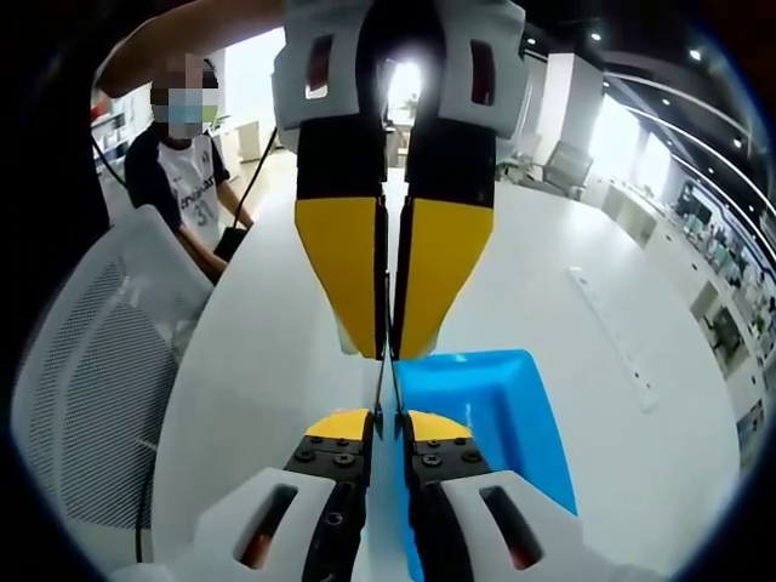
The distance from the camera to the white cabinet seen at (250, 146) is 116.2 inches.
